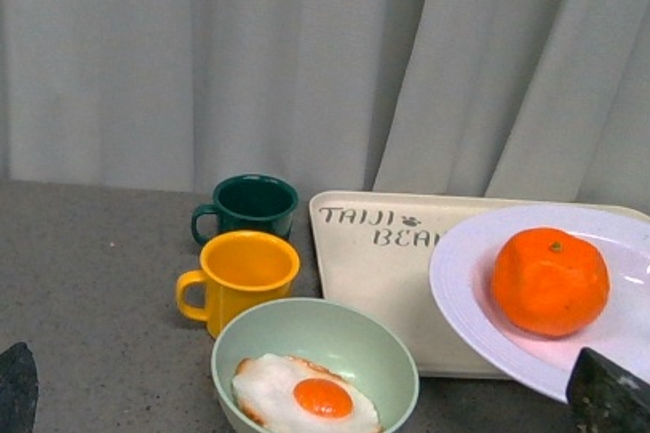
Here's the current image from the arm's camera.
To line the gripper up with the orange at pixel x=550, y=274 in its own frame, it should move 20 cm right and 16 cm down.
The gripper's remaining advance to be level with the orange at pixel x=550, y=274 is 28 cm.
